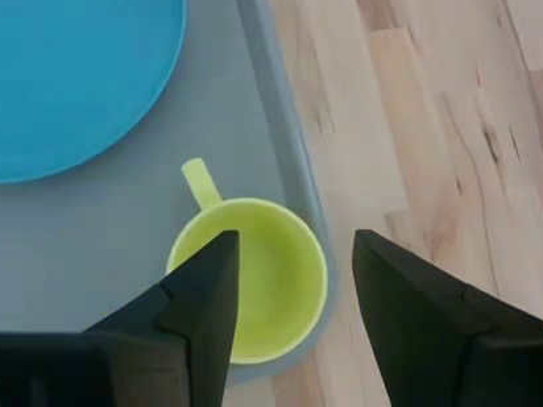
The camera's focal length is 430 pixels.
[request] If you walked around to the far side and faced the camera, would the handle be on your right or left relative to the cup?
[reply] Right
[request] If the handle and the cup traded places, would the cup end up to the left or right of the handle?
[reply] Left
